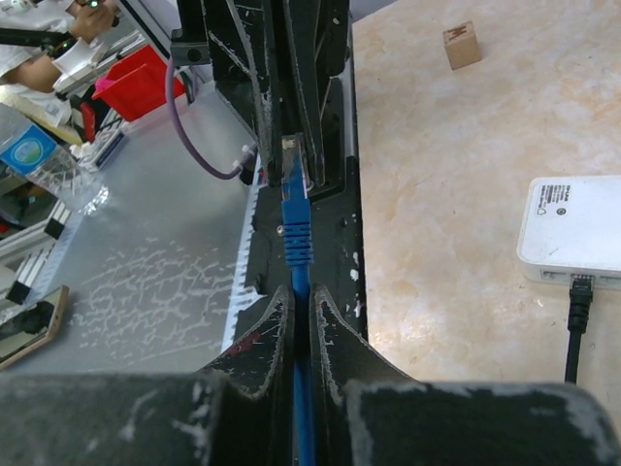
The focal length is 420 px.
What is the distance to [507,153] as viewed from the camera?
0.336 m

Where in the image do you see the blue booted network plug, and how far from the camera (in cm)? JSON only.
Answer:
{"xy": [292, 189], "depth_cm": 13.6}

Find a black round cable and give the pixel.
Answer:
(573, 330)

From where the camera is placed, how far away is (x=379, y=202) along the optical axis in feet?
1.235

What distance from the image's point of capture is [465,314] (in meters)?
0.276

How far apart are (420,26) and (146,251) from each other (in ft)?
1.437

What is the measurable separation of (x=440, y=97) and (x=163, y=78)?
1.799ft

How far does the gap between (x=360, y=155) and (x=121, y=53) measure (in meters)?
0.967

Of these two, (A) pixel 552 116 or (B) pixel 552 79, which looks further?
(B) pixel 552 79

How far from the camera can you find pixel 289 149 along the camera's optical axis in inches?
5.25

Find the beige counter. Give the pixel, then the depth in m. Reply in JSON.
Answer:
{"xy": [488, 126], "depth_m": 0.363}

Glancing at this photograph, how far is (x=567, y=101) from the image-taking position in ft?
1.104

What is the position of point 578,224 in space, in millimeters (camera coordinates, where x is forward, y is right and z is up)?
(248, 162, 5)

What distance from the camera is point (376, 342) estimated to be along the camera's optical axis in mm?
297

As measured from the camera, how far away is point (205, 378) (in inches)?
1.35

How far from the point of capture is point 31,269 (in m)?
0.648

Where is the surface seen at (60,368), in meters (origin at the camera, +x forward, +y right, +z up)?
(0.456, -0.272, -0.147)

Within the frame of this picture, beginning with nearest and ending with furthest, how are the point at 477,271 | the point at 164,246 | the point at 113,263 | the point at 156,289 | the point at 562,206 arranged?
the point at 562,206 < the point at 477,271 < the point at 156,289 < the point at 164,246 < the point at 113,263

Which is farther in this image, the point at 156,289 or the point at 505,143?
the point at 156,289

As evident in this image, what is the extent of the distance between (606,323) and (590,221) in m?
0.060
